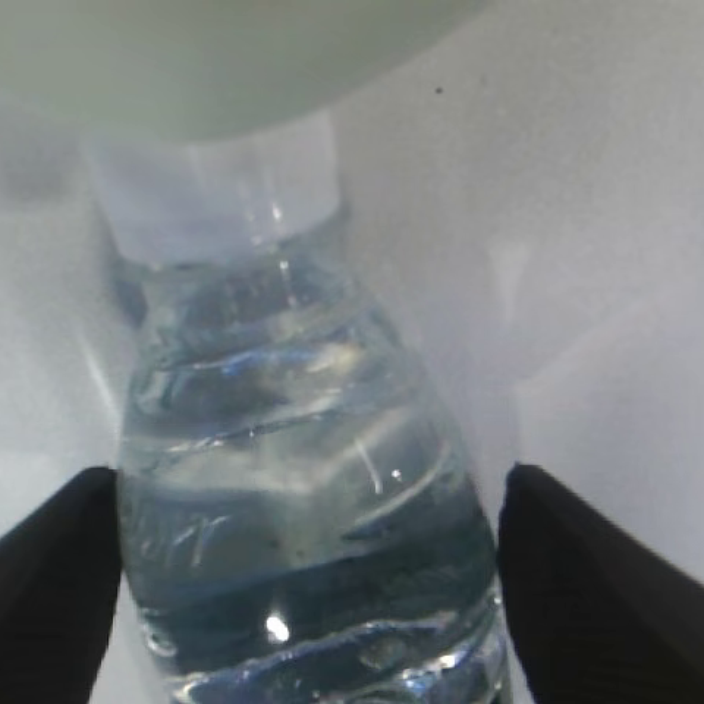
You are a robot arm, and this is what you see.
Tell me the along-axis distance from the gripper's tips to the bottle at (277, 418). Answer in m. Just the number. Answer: 0.014
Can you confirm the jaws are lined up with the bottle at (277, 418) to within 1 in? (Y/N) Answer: Y
